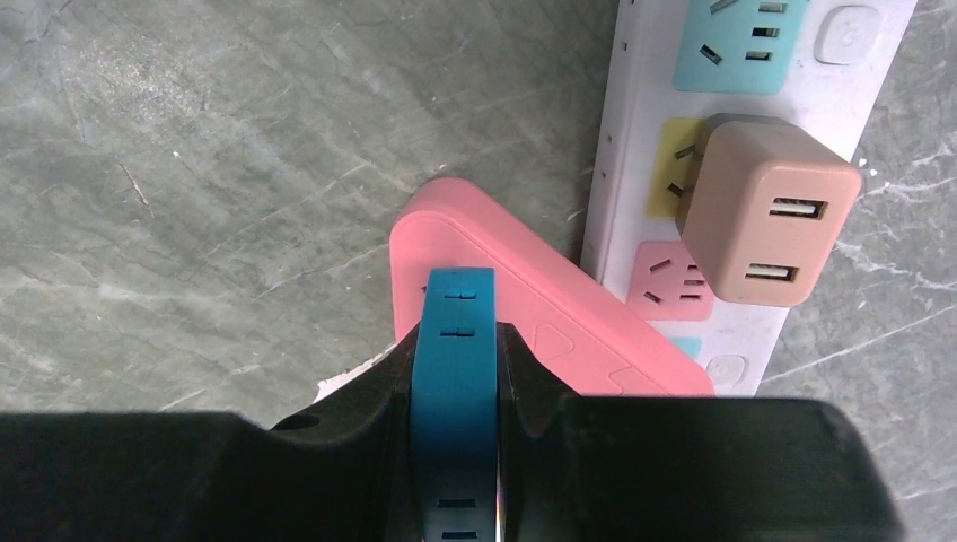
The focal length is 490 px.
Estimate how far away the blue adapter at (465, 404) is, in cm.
9.0
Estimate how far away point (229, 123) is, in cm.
14.9
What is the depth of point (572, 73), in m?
0.17
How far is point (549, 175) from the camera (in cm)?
18.5
